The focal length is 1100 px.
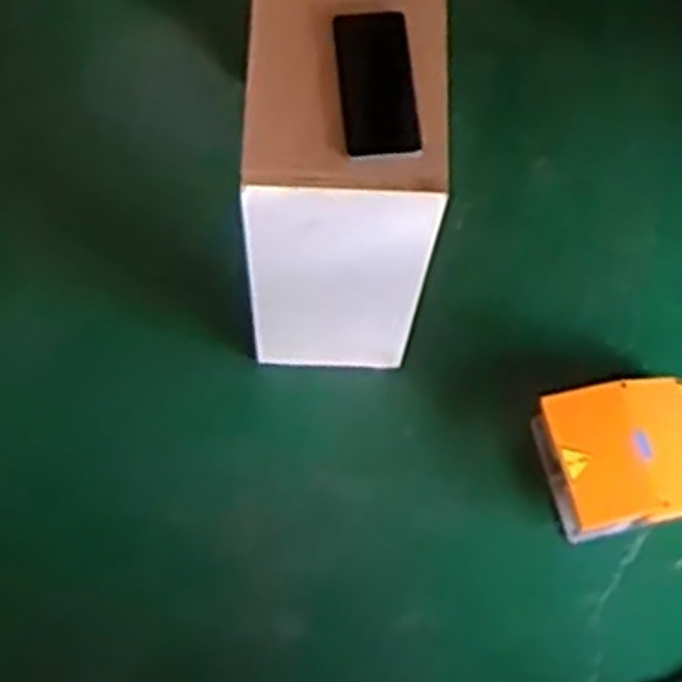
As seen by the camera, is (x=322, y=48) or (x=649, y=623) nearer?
(x=322, y=48)

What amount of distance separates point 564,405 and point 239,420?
44.2 cm

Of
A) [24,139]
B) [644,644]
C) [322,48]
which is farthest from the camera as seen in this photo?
[24,139]

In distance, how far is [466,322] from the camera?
154.4cm

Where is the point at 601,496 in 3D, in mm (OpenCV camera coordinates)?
(321, 191, 1376)

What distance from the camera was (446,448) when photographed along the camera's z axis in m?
1.502

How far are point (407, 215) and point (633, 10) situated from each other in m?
0.465

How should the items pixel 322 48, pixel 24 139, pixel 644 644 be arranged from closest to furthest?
1. pixel 322 48
2. pixel 644 644
3. pixel 24 139

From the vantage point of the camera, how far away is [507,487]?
4.873ft

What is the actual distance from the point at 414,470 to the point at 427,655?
236 mm

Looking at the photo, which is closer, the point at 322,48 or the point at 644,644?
the point at 322,48

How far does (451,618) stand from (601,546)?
21.8cm

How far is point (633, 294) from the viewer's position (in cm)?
154.0

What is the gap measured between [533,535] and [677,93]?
2.149 ft

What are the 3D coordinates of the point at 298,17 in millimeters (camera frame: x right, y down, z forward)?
(-43, -325, 1093)

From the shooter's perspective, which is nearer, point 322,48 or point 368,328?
point 322,48

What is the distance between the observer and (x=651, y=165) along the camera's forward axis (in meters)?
1.549

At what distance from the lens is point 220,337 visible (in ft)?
5.189

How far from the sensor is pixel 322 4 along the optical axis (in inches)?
42.95

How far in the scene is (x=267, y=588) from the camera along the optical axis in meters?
1.469

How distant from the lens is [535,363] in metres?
1.529

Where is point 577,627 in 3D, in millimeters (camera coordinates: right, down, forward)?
(301, 363, 1429)

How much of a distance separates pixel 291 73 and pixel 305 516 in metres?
0.656
